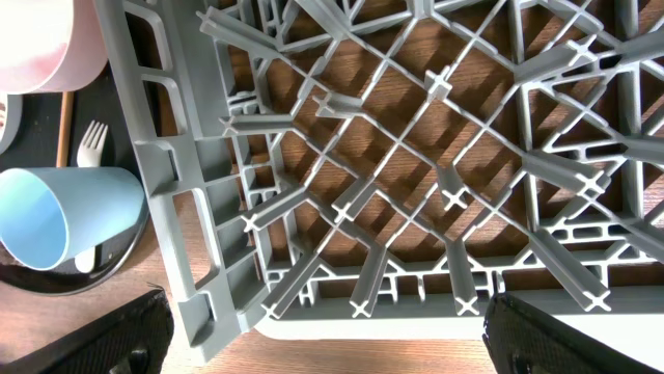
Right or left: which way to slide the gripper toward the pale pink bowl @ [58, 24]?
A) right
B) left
B)
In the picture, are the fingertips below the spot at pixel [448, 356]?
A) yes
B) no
B)
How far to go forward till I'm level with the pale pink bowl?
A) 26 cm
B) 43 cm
A)
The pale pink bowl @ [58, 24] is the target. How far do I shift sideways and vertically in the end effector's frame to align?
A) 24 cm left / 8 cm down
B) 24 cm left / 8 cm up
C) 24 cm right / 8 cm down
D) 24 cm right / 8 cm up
B)
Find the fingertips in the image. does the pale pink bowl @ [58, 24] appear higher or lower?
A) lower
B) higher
B)
